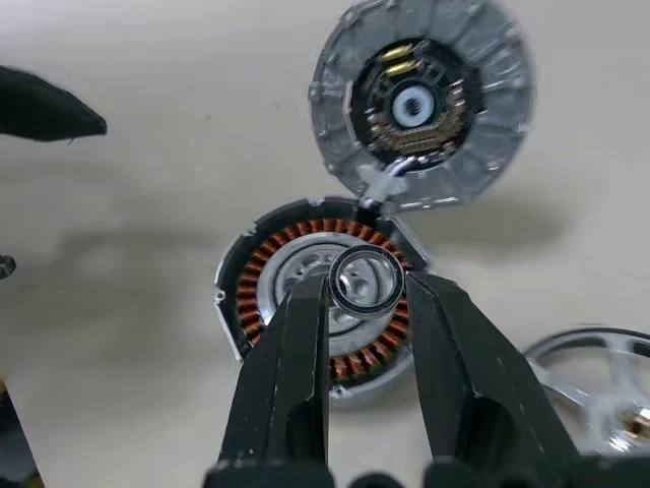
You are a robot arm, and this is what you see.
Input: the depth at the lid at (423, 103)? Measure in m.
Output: 0.164 m
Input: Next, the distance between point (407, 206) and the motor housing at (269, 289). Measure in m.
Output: 0.070 m
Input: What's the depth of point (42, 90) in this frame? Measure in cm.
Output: 16.4 cm
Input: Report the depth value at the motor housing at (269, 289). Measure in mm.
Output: 172 mm
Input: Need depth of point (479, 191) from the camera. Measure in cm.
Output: 16.3 cm
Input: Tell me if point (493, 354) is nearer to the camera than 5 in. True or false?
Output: True
